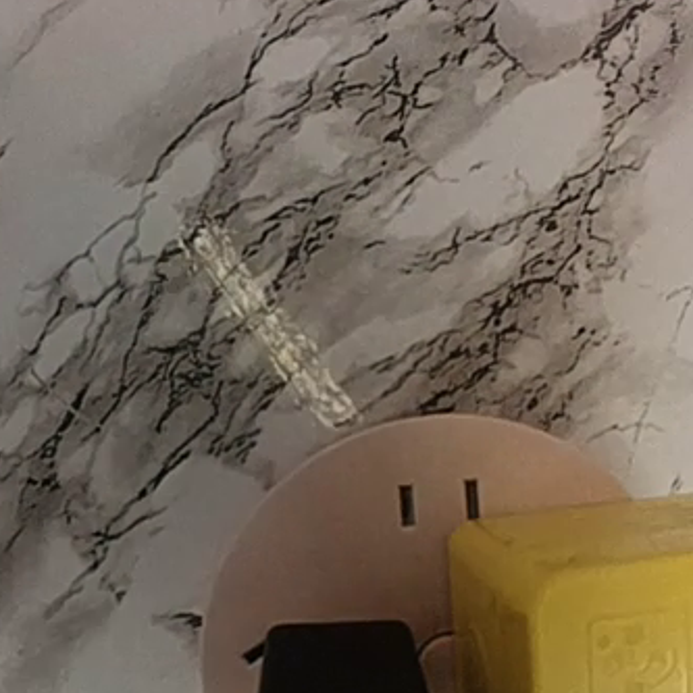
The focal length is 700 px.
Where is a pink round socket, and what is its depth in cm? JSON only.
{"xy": [342, 544], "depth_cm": 13.1}
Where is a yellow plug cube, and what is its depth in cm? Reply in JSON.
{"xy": [683, 664], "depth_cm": 7.3}
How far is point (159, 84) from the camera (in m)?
0.163
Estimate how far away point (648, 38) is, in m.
0.161
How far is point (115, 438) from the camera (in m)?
0.162
